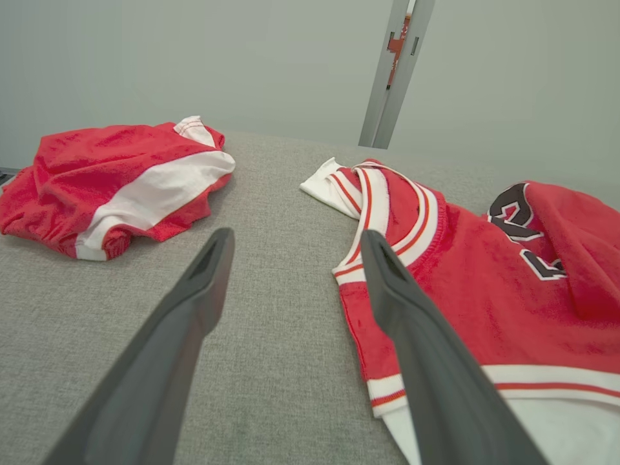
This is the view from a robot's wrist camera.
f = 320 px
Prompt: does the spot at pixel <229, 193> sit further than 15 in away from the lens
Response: No.

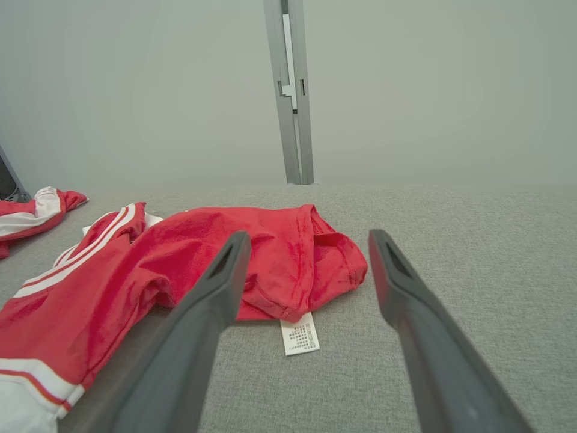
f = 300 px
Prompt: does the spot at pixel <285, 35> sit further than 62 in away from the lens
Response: No.

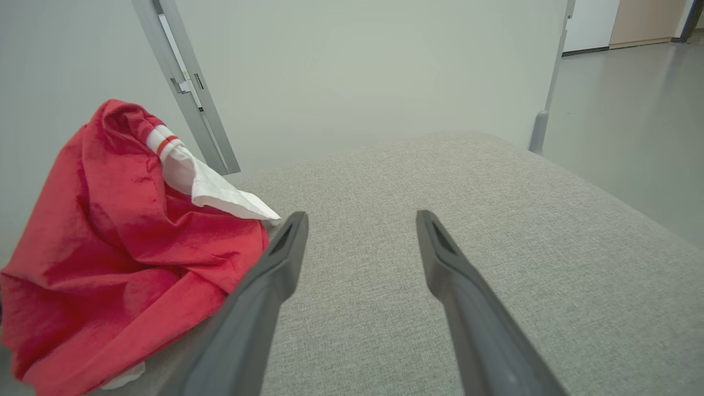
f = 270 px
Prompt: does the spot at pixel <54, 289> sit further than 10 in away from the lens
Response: No.

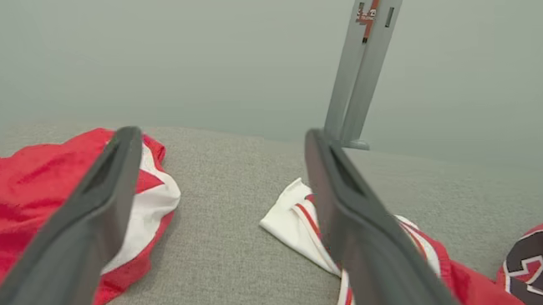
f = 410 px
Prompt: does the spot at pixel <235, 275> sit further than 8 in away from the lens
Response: Yes.

